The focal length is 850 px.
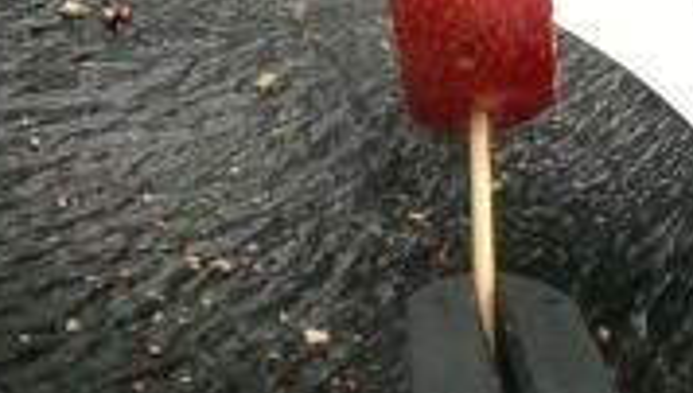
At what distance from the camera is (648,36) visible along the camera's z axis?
34.6 cm

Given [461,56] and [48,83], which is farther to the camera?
[48,83]

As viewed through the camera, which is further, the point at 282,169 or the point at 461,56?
the point at 282,169

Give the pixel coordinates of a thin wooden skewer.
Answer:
(480, 215)

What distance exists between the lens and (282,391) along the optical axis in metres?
0.149

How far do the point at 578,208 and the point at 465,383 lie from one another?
0.482 ft

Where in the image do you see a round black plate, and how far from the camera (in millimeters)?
(114,243), 169 millimeters

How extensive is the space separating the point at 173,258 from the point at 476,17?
0.302 ft

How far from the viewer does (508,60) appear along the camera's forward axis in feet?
0.339

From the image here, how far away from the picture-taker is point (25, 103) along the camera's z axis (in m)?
0.192

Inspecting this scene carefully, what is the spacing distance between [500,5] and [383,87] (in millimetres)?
142

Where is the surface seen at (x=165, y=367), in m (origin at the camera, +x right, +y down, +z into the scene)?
(-0.031, 0.030, 0.145)

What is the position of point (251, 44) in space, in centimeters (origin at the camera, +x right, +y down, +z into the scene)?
(-2.6, -4.1, 23.9)

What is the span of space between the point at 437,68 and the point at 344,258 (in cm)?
8.6

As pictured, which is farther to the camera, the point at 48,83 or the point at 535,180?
the point at 535,180

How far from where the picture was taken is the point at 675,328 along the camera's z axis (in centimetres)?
18.3

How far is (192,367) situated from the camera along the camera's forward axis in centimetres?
14.7

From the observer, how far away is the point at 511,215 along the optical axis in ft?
0.700

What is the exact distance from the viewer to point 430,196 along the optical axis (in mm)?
212
